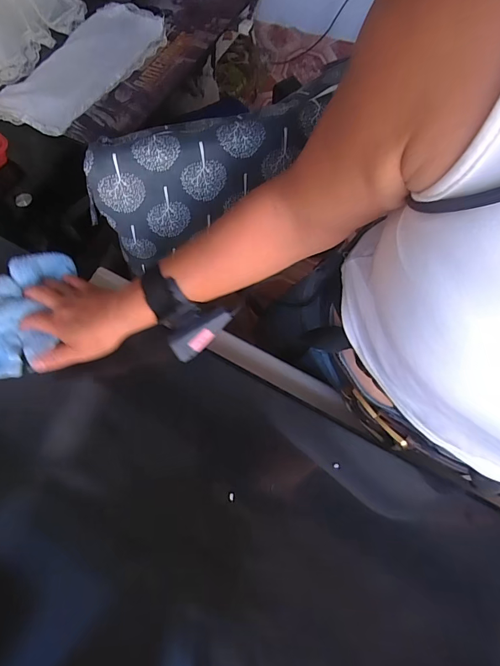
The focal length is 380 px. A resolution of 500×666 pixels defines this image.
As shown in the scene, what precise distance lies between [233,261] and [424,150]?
0.672 ft

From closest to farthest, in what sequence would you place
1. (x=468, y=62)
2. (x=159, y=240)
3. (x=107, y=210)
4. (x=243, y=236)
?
(x=468, y=62) → (x=243, y=236) → (x=107, y=210) → (x=159, y=240)

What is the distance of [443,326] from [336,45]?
6.049 ft

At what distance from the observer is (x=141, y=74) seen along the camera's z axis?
76.9cm

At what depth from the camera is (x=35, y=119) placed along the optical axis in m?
0.66

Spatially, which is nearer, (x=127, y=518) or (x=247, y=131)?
(x=247, y=131)

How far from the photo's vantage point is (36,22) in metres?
0.70

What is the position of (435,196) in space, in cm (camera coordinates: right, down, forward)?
(7.9, -6.3, 17.3)

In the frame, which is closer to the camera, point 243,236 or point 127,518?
point 243,236

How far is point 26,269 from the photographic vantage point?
0.42 metres

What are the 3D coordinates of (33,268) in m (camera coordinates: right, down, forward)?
(-0.269, -0.078, 0.421)

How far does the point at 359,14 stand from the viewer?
1.35 m

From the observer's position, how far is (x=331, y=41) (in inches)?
61.21

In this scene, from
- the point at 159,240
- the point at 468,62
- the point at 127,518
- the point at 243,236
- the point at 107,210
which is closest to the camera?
the point at 468,62

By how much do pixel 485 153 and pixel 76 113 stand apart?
2.688ft

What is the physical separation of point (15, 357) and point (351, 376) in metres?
0.37

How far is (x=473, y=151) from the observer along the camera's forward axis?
0.15m

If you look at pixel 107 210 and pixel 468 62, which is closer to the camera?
pixel 468 62

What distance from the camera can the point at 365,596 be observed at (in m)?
1.50

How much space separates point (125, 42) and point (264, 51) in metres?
1.15

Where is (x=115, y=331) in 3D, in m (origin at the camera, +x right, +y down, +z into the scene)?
(-0.141, -0.004, 0.376)

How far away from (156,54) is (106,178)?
27.45 inches

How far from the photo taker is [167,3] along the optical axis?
85.0cm
